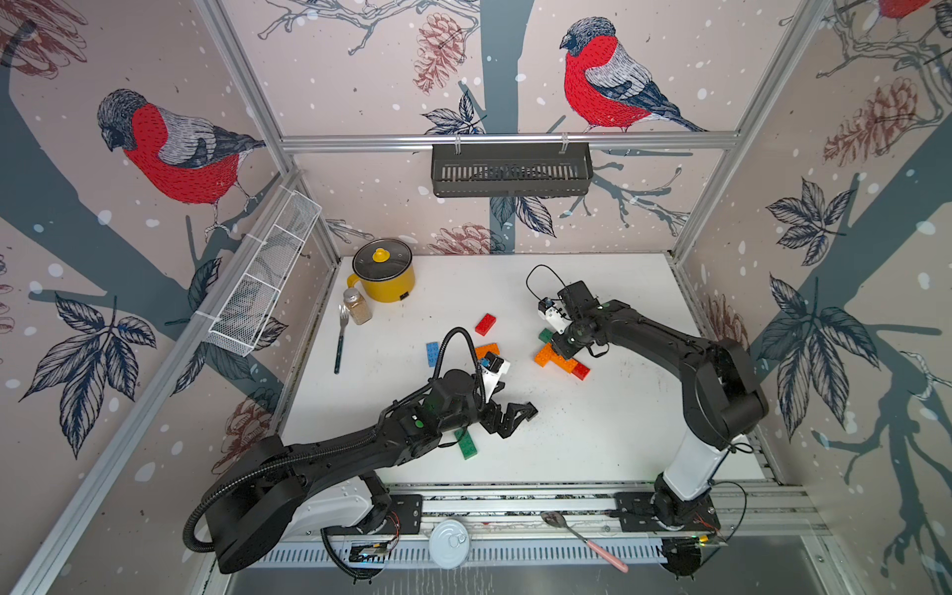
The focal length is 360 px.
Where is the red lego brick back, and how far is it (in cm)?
(486, 324), 103.4 cm
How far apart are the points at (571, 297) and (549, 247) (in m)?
0.518
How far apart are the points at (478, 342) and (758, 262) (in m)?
0.735
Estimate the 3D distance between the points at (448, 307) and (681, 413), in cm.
70.4
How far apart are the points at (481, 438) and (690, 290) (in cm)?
84.5
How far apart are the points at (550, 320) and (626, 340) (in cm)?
26.2
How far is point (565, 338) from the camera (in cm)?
83.8
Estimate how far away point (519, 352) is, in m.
1.001
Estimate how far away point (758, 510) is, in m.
0.763
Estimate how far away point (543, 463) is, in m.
0.814
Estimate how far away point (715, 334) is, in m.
1.078
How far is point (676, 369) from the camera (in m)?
0.531
